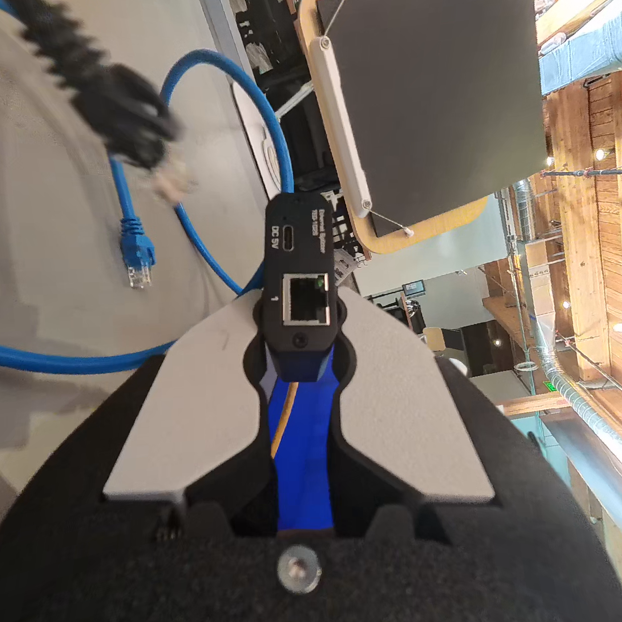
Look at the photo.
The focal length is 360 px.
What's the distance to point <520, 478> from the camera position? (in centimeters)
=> 6.5 centimeters.
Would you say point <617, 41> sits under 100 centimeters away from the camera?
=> No.
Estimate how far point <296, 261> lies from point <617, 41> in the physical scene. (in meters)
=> 3.622 meters.
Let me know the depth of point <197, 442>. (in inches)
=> 2.7 inches.
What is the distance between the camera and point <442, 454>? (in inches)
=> 2.7 inches.
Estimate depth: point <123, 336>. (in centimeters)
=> 18.7 centimeters.
